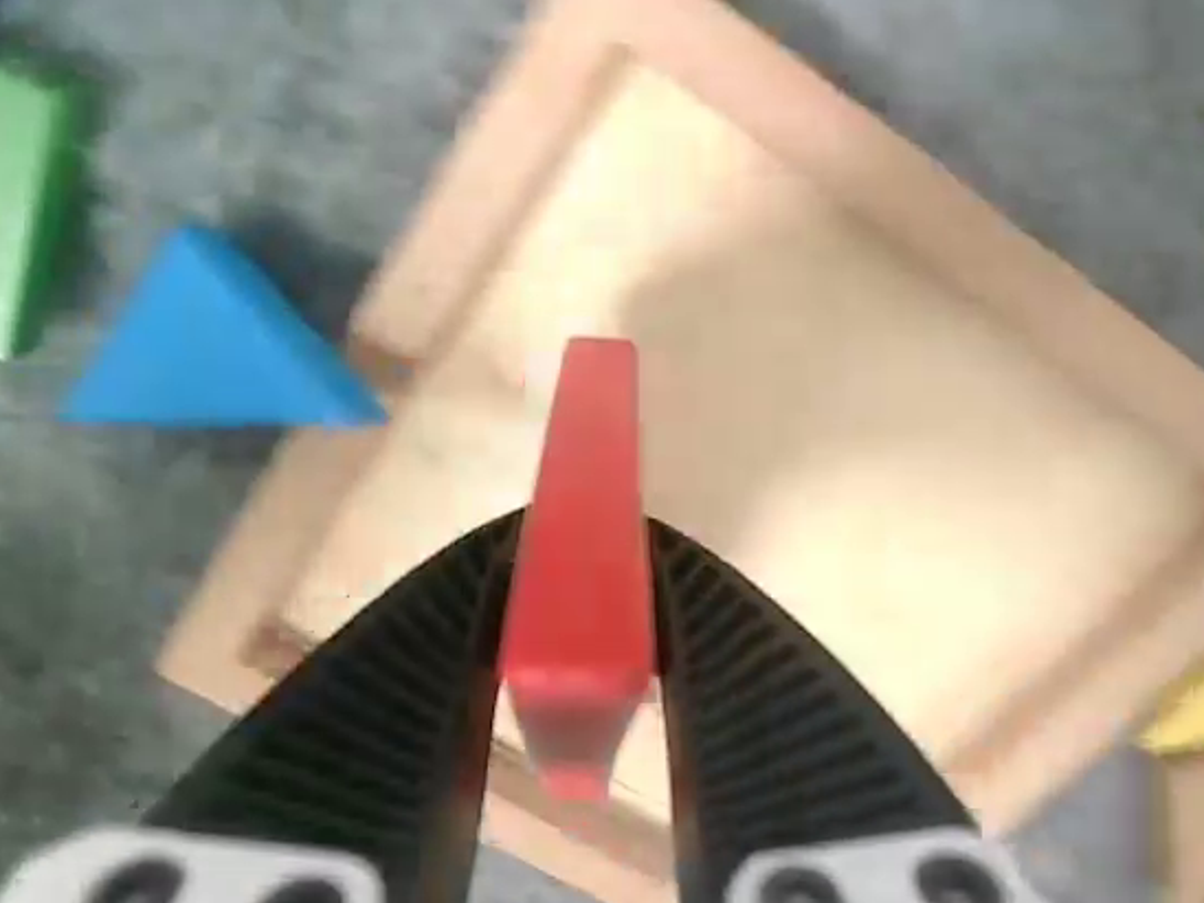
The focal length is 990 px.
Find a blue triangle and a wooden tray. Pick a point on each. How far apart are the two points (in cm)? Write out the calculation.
Blue triangle: at (203, 346), depth: about 11.8 cm
Wooden tray: at (480, 148), depth: about 11.5 cm
Gap across the image: about 4.1 cm
Depth gap = 11.8 - 11.5 = 0.3 cm
Distance = sqrt(gap across the image^2 + depth gap^2) = sqrt(4.1^2 + 0.3^2) = 4.1 cm
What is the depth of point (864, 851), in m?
0.07
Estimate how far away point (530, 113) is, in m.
0.11
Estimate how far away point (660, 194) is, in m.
0.12
